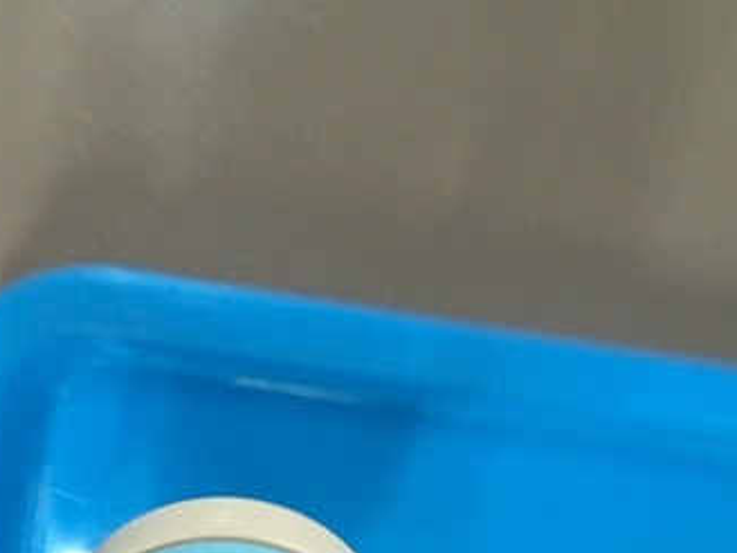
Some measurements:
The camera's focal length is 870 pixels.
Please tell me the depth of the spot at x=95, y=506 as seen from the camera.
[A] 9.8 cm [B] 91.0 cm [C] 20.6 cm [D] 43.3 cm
[C]
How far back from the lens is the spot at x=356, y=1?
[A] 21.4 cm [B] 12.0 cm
[A]
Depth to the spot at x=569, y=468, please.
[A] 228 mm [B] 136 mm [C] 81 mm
[A]
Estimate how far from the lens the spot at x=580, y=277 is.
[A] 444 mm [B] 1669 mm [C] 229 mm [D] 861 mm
[C]
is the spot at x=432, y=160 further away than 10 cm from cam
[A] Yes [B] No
[A]
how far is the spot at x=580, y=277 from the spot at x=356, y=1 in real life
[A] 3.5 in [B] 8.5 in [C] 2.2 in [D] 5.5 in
[A]
